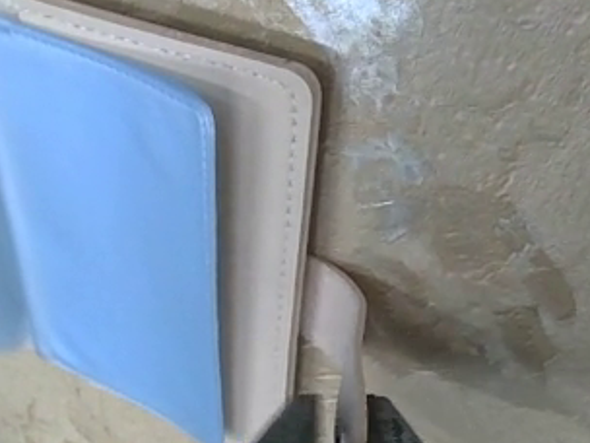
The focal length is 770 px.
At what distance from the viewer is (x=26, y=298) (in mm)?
193

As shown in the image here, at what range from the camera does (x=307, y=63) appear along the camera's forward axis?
13.2cm

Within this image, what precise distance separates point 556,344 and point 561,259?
0.02m

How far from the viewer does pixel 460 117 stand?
12.4 cm

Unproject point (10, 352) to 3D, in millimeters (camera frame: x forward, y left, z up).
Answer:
(230, 85, -40)

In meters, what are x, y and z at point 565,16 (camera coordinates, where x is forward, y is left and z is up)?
(0.109, -0.038, 0.029)

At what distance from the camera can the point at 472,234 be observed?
0.438ft

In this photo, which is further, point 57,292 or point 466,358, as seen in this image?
point 57,292

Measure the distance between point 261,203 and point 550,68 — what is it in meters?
0.06

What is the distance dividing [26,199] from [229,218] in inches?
1.85

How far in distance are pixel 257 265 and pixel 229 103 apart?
1.26 inches

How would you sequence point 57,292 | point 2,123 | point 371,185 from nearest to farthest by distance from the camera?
point 371,185 < point 2,123 < point 57,292

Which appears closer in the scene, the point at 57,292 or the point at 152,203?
the point at 152,203

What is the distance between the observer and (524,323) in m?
0.14

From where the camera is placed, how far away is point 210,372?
0.17 meters

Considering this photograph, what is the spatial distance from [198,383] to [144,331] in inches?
0.67

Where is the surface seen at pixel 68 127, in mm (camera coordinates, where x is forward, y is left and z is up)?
(150, 42, 17)

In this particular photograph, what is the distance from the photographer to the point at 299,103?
0.14 meters

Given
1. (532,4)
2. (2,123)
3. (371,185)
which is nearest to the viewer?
(532,4)

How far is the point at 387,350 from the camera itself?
0.517 feet

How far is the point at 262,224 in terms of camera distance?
150 mm
